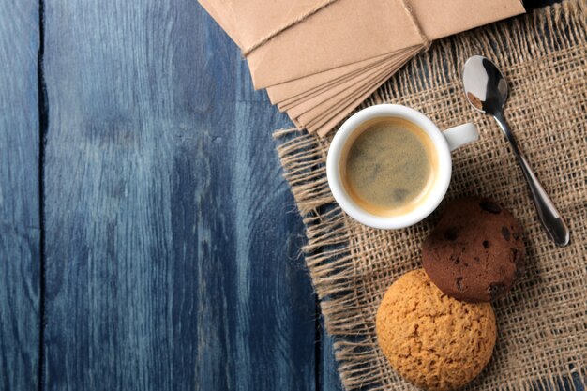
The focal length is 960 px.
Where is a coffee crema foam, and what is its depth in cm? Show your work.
Location: (389, 166)
Edge pixels: (371, 213), (406, 120)
Size in the image = √((406 - 371)² + (213 - 120)²) = 99 px
True size ≈ 5.6 cm
Distance = focal length · true size / size in the image = 960 · 5.6 / 99 = 54.3 cm
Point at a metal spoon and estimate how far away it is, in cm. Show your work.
Location: (492, 104)
Edge pixels: (472, 57), (564, 245)
Size in the image = √((564 - 472)² + (245 - 57)²) = 209 px
True size ≈ 12.4 cm
Distance = focal length · true size / size in the image = 960 · 12.4 / 209 = 57.0 cm
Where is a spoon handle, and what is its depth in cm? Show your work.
Location: (537, 192)
Edge pixels: (498, 112), (564, 245)
Size in the image = √((564 - 498)² + (245 - 112)²) = 148 px
True size ≈ 8.7 cm
Distance = focal length · true size / size in the image = 960 · 8.7 / 148 = 56.4 cm
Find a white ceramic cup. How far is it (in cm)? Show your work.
Location: (443, 170)
Edge pixels: (330, 188), (478, 132)
Size in the image = √((478 - 330)² + (188 - 132)²) = 158 px
True size ≈ 8.8 cm
Distance = focal length · true size / size in the image = 960 · 8.8 / 158 = 53.5 cm
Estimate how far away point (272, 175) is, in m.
0.593
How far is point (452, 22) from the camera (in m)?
0.565
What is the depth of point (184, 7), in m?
0.591
